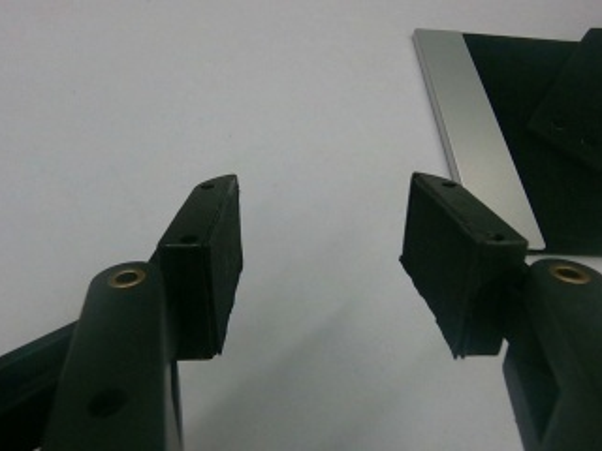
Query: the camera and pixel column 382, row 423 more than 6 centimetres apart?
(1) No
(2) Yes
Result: (2)
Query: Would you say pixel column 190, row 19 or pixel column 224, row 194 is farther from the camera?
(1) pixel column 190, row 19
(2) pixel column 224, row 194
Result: (1)
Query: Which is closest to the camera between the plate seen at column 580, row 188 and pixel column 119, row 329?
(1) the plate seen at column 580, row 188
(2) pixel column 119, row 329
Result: (2)
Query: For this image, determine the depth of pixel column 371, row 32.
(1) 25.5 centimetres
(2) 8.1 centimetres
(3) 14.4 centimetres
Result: (1)
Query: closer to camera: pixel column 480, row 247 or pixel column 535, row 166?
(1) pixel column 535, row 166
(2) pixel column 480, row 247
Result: (2)
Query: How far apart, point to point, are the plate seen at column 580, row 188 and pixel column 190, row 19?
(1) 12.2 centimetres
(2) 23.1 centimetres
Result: (2)
